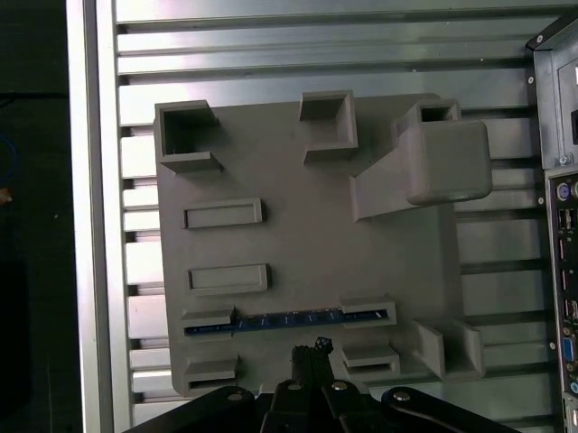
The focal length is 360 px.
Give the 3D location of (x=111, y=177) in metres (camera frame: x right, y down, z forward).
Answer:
(-0.132, -0.033, 0.266)

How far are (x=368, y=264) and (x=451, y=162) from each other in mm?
147

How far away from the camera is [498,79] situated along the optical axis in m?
0.276

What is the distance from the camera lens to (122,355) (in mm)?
262

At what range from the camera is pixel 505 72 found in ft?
0.907

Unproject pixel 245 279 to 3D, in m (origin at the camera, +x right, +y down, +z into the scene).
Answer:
(-0.029, 0.040, 0.249)

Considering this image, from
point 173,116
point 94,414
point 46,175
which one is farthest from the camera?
point 46,175

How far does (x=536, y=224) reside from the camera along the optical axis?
0.273 metres

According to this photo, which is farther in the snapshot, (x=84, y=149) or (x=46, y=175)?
(x=46, y=175)

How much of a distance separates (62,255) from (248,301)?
1027 millimetres

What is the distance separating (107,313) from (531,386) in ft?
1.064

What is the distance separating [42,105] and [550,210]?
1.288 metres

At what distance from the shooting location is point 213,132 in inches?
10.32

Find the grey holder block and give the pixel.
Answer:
[299,225]

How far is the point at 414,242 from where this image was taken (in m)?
0.264

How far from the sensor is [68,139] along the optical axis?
3.513 ft

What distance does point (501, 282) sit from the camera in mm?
271
